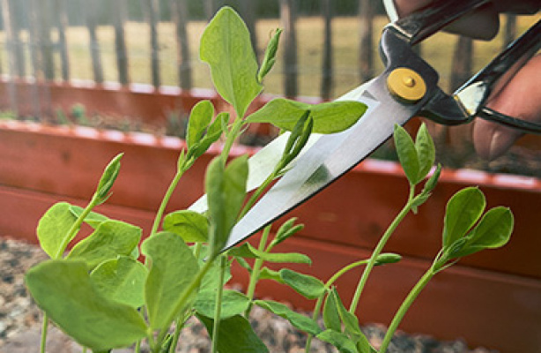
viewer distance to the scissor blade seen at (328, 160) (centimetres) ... 31
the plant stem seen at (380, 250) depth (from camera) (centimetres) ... 29
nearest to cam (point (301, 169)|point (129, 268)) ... point (129, 268)
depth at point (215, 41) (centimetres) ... 24
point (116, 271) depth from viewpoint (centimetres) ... 24
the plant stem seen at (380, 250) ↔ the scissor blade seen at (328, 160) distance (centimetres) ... 4
